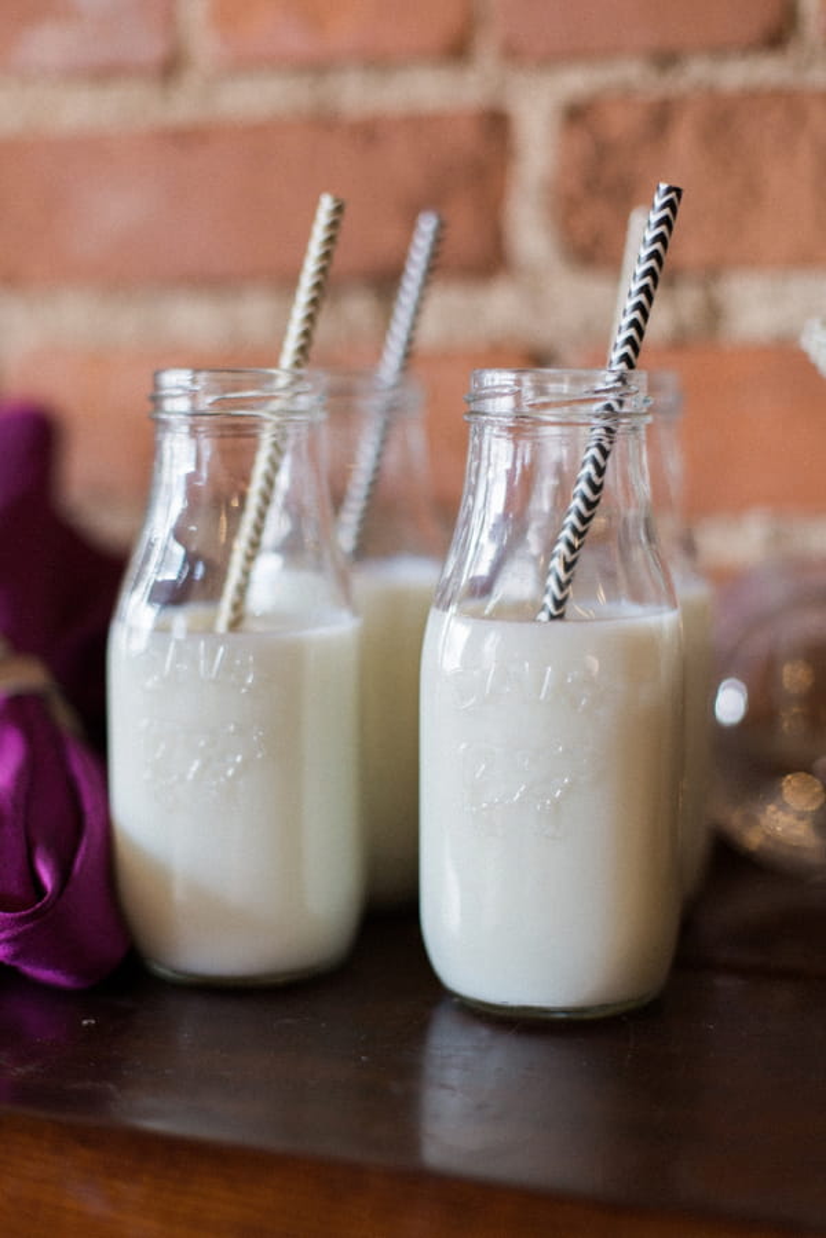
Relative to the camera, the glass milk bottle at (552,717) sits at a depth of 49.3 centimetres.
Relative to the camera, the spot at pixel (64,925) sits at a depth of 50.8 centimetres.
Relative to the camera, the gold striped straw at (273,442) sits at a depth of 52.7 centimetres.
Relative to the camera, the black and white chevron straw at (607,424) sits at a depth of 50.0 centimetres.
